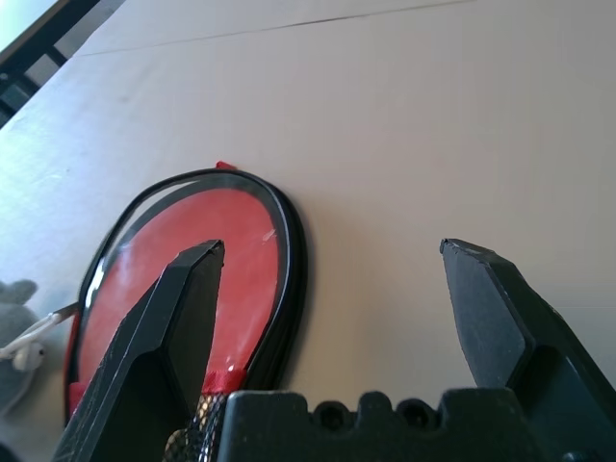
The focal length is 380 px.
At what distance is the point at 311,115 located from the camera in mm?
324

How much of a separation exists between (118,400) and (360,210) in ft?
0.648

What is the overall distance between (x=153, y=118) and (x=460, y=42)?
1.081 feet

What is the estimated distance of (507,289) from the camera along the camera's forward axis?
88 mm

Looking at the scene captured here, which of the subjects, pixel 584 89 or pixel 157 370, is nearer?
pixel 157 370

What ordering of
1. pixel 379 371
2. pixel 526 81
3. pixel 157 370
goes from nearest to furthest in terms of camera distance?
pixel 157 370 < pixel 379 371 < pixel 526 81

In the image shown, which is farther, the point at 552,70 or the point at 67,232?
the point at 67,232

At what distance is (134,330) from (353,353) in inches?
5.39

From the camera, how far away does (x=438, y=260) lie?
0.676 feet

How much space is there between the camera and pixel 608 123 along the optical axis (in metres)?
0.213

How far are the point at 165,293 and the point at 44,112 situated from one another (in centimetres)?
67.6

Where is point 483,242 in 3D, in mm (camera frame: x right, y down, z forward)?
(97, 6, 202)

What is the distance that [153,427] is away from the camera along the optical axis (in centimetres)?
7.7

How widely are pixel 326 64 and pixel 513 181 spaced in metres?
0.219

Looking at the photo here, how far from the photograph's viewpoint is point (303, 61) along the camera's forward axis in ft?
1.251

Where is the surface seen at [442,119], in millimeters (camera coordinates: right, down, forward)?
(98, -78, 264)

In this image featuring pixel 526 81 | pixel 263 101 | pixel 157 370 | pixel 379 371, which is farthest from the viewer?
pixel 263 101

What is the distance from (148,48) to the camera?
0.586 m

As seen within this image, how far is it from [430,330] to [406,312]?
1.5 cm

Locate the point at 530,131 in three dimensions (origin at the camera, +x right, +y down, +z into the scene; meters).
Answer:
(0.140, -0.061, 0.230)

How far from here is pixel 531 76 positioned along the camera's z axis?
0.255 meters

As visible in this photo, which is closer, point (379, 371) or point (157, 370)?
point (157, 370)

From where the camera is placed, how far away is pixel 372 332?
197mm
